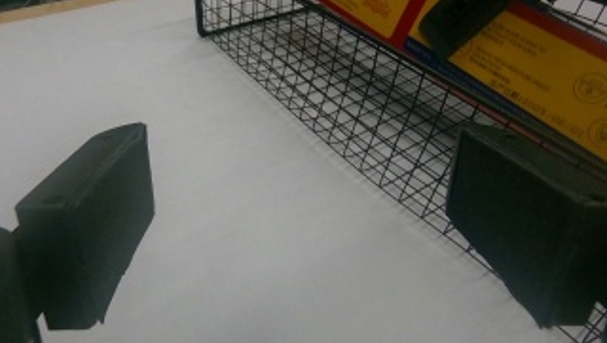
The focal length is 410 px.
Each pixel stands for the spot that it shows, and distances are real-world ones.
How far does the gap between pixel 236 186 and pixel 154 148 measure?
2.21 inches

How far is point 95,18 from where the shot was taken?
34.4 centimetres

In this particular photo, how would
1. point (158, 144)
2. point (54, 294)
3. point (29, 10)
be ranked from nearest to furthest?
point (54, 294), point (158, 144), point (29, 10)

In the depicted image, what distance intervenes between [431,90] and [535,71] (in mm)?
119

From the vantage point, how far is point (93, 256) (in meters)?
0.072

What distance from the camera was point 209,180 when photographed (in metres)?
0.217

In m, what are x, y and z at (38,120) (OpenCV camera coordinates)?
(-0.161, -0.031, 0.238)

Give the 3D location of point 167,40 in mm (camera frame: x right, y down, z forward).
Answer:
(-111, -107, 326)

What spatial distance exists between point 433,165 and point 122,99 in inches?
7.85

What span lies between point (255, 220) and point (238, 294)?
0.132 ft

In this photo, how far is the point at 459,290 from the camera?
0.607ft

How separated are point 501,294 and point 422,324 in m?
0.042

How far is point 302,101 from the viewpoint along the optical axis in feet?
0.919

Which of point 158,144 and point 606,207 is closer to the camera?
point 606,207

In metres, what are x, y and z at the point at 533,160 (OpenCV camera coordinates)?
(0.046, -0.002, 0.086)

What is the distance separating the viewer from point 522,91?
19.8 cm

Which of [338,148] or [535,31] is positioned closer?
[535,31]

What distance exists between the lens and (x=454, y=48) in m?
0.201

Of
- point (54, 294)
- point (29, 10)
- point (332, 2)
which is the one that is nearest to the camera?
point (54, 294)

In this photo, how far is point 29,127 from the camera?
9.13 inches

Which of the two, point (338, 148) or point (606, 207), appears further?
point (338, 148)

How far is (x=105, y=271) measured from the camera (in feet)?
0.251

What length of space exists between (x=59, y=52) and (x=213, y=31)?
0.120 meters
